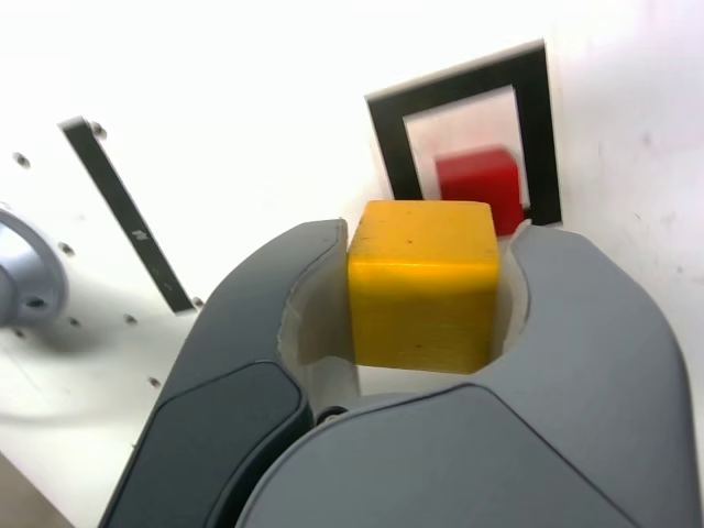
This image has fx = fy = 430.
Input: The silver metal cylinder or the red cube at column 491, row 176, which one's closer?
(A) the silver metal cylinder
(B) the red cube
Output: B
